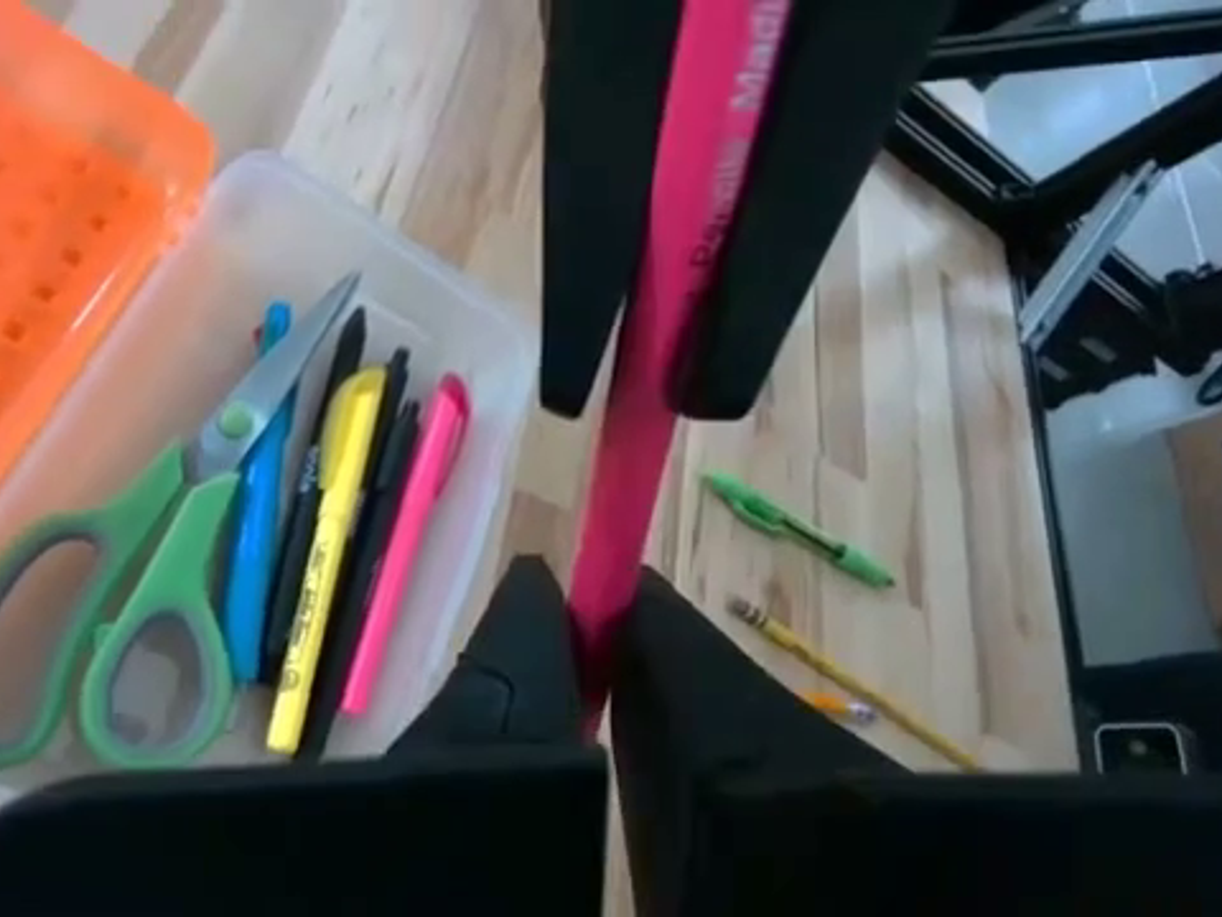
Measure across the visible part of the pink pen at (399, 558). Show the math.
Real size ≈ 13.6 cm
Edges: (348, 713), (459, 379)
Apparent size = √((459 - 348)² + (713 - 379)²) = 352 px
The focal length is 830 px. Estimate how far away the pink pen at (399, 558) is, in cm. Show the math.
Depth = focal length × real size / apparent size = 830 × 13.6 / 352 = 32.1 cm
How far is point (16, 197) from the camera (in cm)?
27.2
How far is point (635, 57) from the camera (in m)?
0.064
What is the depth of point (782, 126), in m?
0.066
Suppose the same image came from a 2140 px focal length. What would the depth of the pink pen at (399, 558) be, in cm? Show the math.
Depth = focal length × real size / apparent size = 2140 × 13.6 / 352 = 82.7 cm
